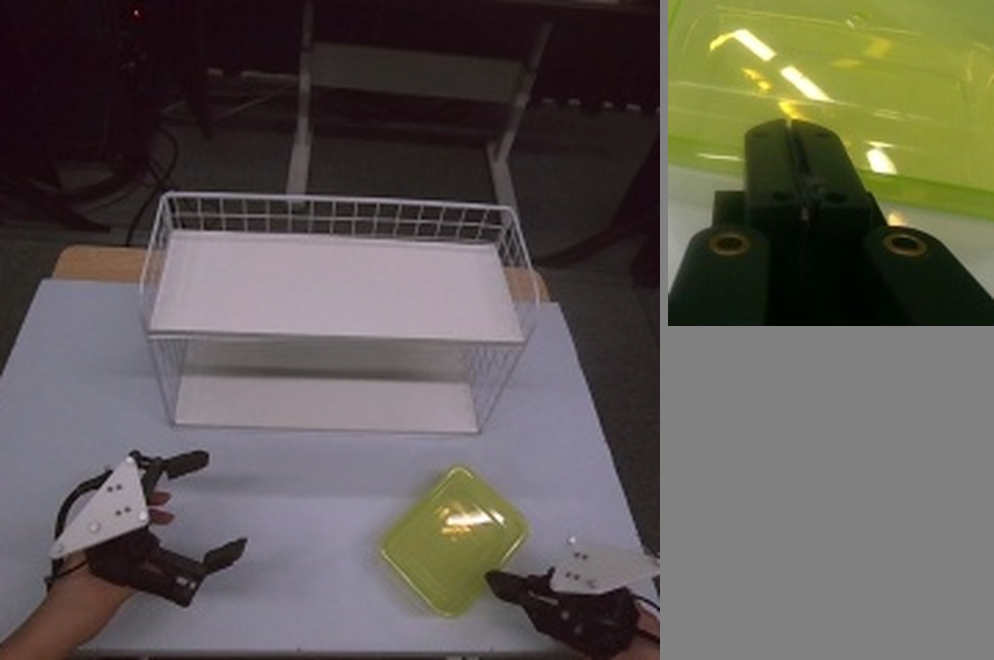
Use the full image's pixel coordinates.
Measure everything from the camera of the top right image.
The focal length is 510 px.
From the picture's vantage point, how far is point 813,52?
0.173m

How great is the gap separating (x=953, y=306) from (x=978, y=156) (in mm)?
115

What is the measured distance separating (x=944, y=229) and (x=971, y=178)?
0.76 inches

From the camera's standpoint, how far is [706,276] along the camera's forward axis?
6.4cm

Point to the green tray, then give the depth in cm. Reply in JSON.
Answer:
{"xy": [874, 52], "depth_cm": 17.9}

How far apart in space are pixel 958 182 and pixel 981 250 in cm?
2.1

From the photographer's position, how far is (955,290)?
0.067 meters

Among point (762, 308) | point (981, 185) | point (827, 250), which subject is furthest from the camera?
point (981, 185)

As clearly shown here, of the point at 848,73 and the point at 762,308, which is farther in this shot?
the point at 848,73

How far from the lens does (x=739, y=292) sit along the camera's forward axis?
6.2 cm

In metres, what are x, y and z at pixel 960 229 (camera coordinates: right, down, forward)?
(0.037, 0.020, 0.161)

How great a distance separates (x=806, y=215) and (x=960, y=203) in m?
0.081

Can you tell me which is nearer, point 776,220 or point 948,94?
point 776,220

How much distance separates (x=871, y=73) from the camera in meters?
0.177

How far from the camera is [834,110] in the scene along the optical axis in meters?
0.170

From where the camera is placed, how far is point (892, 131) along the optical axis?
17.2 centimetres

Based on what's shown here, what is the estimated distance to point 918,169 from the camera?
0.167m

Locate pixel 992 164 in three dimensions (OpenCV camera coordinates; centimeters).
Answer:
(5.0, 0.0, 17.2)
